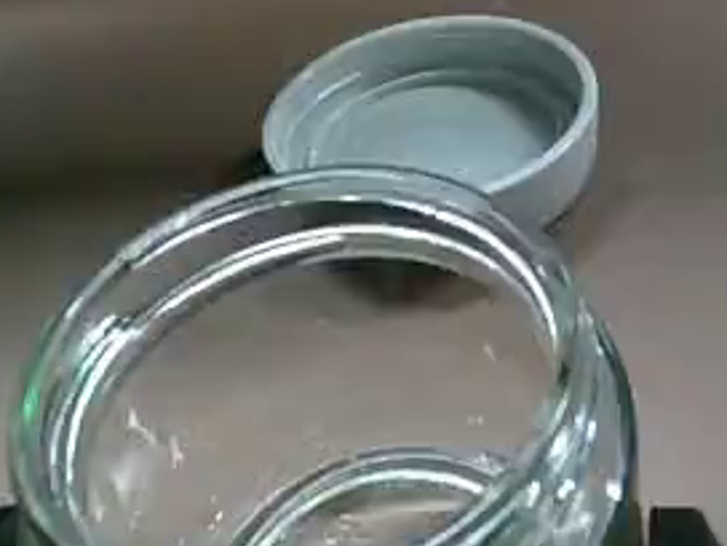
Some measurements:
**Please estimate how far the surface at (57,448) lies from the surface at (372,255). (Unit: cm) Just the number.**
5.4

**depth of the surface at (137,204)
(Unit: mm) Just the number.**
288

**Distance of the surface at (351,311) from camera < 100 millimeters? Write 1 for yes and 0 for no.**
0

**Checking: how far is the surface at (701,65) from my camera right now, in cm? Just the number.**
28.0

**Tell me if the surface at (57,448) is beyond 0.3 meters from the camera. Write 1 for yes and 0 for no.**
0

